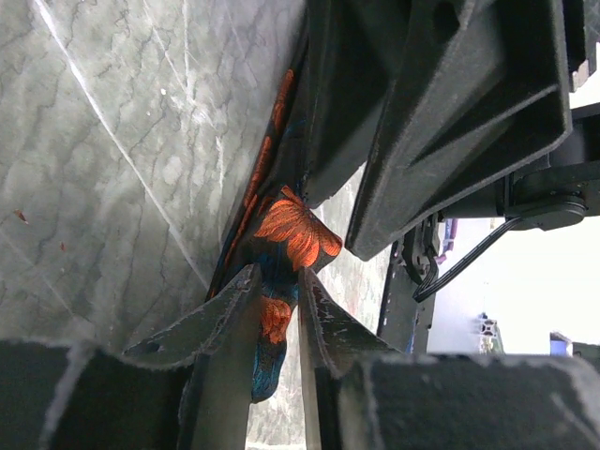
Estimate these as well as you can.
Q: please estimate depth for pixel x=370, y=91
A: 15.6 centimetres
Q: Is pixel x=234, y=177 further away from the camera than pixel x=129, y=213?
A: yep
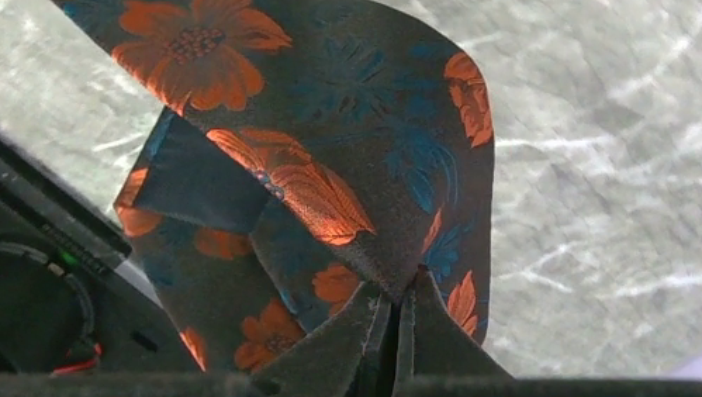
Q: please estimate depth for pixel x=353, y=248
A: 11.8 centimetres
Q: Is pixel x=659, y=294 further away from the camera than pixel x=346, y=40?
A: yep
